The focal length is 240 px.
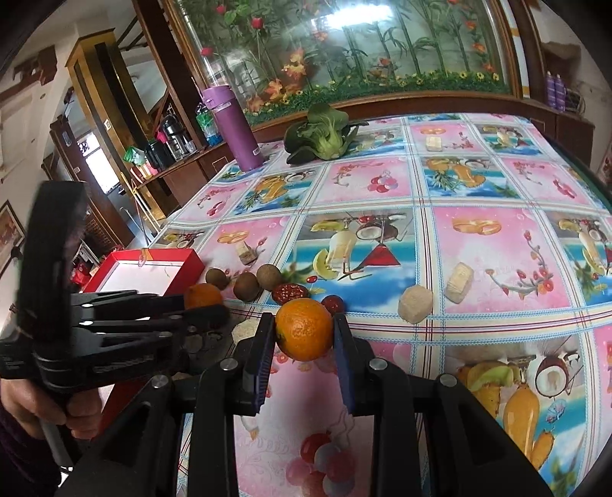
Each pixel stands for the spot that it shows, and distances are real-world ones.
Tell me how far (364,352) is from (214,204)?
1.390 feet

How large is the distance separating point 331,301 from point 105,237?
4.17 metres

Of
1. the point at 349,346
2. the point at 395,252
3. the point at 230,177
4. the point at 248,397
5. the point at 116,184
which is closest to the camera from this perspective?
the point at 248,397

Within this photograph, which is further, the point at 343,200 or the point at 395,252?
the point at 343,200

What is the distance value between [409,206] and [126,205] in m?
4.35

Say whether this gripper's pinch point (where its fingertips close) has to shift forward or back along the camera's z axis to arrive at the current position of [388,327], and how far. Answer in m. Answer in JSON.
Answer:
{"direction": "forward", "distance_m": 0.020}

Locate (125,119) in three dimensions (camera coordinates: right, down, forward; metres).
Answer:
(-1.578, -1.235, 1.362)

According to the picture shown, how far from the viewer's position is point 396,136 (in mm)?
394

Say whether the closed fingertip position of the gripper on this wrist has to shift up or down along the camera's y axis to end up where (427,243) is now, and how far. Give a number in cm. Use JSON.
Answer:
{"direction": "up", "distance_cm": 5.0}

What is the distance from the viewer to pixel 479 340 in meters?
0.12

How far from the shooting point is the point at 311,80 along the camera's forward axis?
105.2 centimetres

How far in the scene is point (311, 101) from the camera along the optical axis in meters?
1.10

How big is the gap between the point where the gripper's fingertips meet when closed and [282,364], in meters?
0.05

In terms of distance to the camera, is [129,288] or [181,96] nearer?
[129,288]

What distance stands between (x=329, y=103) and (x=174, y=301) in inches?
50.78

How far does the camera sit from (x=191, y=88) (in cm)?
119.5

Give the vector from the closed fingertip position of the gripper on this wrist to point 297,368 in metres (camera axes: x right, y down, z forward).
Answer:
(-0.005, 0.038, 0.020)

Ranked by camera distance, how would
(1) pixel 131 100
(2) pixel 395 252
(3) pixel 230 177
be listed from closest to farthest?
(2) pixel 395 252, (3) pixel 230 177, (1) pixel 131 100

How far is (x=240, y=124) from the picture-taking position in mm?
450

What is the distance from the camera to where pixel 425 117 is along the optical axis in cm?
40.4

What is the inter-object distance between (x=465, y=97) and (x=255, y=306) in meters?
1.33

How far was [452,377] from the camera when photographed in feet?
0.20

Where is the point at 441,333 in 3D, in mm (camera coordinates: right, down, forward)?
(91, 49, 131)

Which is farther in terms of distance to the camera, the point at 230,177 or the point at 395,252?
the point at 230,177

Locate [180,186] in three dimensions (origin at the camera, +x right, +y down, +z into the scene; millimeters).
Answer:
(-905, -530, 1507)

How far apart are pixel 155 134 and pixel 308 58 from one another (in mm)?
1490

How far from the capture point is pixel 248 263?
0.25 metres
